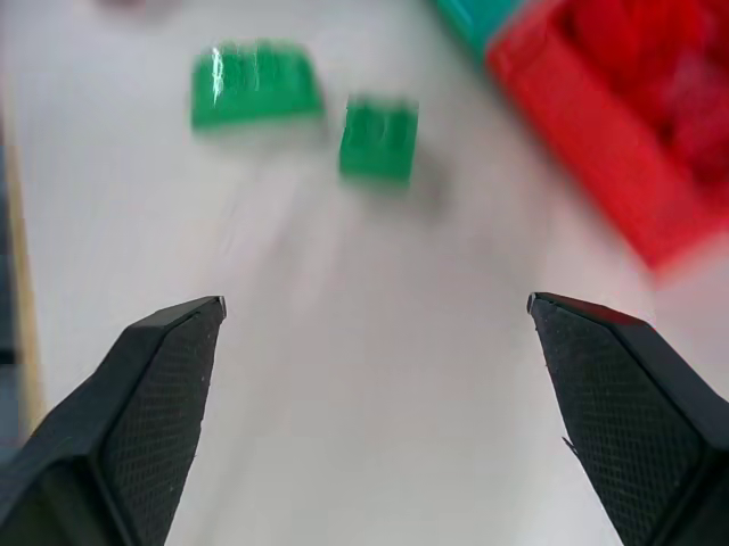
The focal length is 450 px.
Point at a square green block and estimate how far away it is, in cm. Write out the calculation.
Position in the image: (381, 131)
Opposite edges: (344, 135), (415, 146)
Size in pixels = sqrt((415 - 344)**2 + (146 - 135)**2) = 72 px
Actual size ~ 3.0 cm
Depth = focal length * actual size / size in pixels = 450 * 3.0 / 72 = 18.8 cm
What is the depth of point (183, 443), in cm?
7.8
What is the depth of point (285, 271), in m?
0.194
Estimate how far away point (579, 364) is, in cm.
8.3
